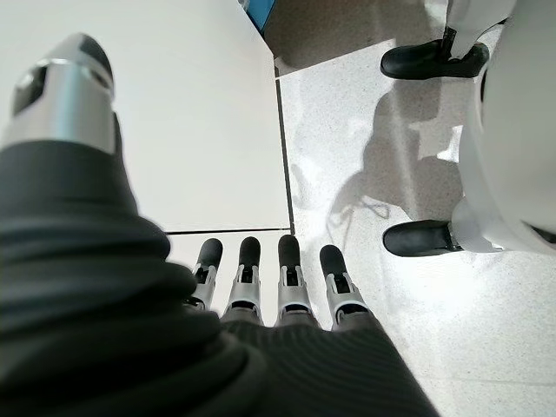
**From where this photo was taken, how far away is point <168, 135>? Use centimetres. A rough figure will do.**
28

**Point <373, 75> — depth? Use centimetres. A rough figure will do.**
59

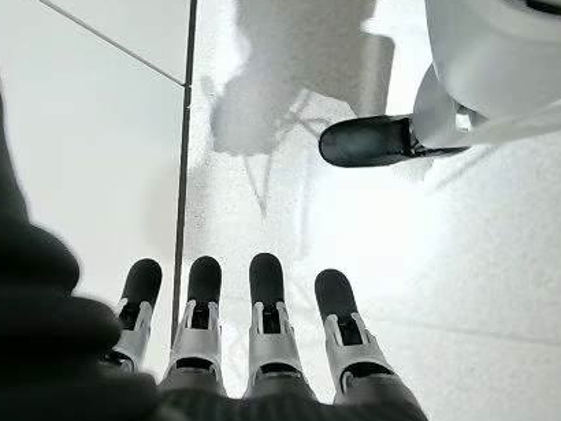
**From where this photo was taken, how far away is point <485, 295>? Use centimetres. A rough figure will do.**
68

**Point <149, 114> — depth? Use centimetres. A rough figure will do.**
43

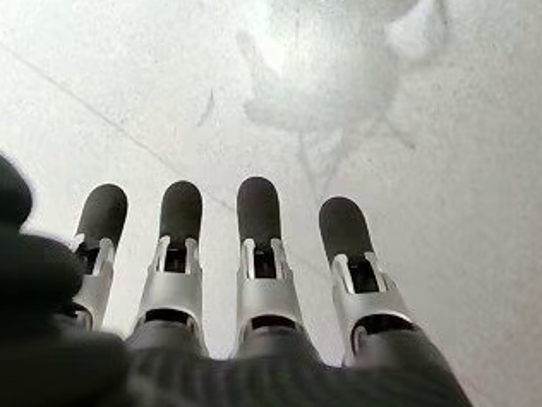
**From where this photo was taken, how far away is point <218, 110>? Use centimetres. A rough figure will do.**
65

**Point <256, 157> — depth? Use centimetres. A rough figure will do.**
67

